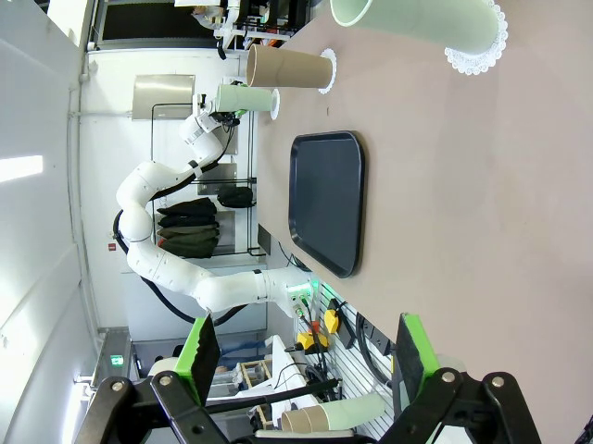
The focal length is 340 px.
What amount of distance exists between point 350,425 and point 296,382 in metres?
0.473

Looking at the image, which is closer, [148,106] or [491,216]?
[491,216]

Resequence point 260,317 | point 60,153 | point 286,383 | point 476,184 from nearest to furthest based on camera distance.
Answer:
point 476,184 → point 286,383 → point 60,153 → point 260,317

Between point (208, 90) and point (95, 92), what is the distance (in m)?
1.534

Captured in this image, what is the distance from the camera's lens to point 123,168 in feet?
12.838

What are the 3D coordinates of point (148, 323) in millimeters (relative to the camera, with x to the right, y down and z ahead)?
(-2031, 1210, 4163)

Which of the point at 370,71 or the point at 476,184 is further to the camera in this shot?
the point at 370,71

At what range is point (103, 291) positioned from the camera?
4143 millimetres

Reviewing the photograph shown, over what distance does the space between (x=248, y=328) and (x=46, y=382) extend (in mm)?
2888

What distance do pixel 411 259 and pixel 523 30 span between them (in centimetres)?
31.8

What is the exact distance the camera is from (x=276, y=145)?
974 mm

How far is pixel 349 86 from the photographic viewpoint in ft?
1.810

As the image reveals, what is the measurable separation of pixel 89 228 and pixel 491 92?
4712mm

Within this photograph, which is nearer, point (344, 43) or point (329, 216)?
point (344, 43)

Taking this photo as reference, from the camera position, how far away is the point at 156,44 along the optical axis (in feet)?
12.188

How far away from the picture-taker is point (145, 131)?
153.63 inches

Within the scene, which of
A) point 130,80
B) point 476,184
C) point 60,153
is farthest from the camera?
point 130,80

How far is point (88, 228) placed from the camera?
3.912m

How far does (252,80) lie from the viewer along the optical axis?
22.56 inches

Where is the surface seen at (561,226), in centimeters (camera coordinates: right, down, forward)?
(22.8, -0.7, 22.7)

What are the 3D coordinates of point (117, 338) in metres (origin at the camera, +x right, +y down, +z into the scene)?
(-2.690, 1.543, 4.343)

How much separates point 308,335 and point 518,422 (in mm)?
1024

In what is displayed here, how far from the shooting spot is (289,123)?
0.861 metres
